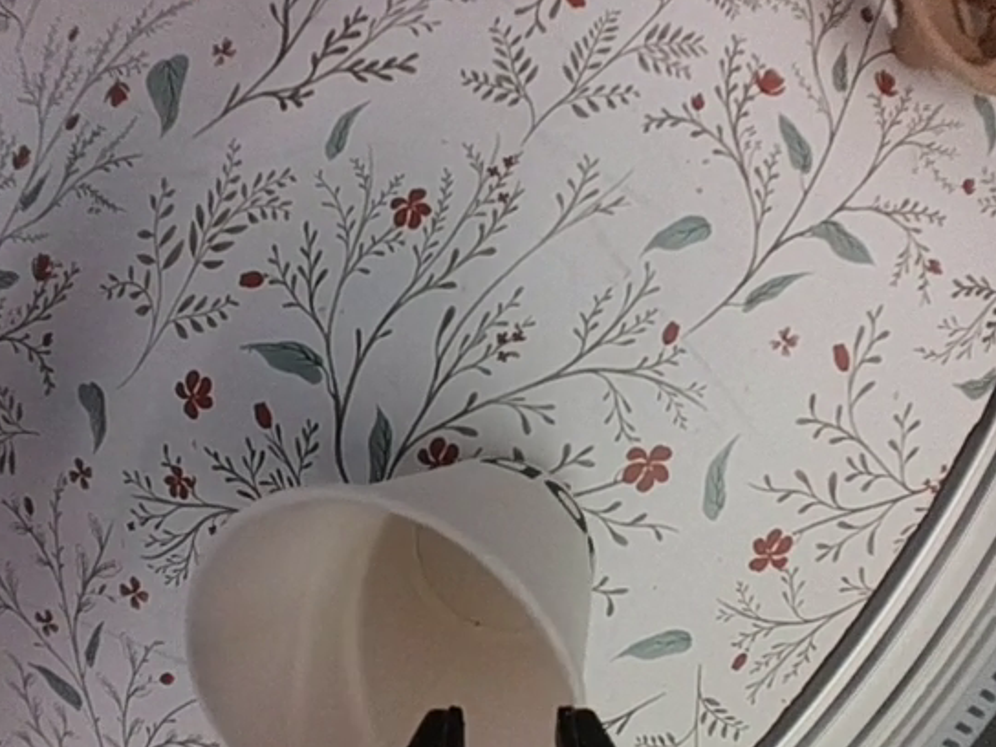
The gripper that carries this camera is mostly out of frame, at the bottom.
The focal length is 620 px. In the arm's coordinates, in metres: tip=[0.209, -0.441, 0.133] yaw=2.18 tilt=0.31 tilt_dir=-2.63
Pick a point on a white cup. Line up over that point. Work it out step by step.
White cup: at (354, 610)
Going straight down, the gripper lands at: (501, 514)
Gap right in the picture ~ -0.046 m
Gap up in the picture ~ -0.018 m
Picture right, in the arm's axes = (cos(yaw), sin(yaw)) = (cos(2.18), sin(2.18)) = (-0.572, 0.820)
Picture up, in the arm's axes = (-sin(yaw), cos(yaw)) = (-0.820, -0.572)
Move = gap right * picture right + gap up * picture up = -0.046 * (-0.572, 0.820) + (-0.018) * (-0.820, -0.572) = (0.041, -0.027) m
Goal = tip + move = (0.209, -0.441) + (0.041, -0.027) = (0.250, -0.468) m
Distance to move = sqrt(0.041**2 + (-0.027)**2) = 0.049 m
Lined up to begin with (within 0.02 m)? 0.049 >= 0.02, so no
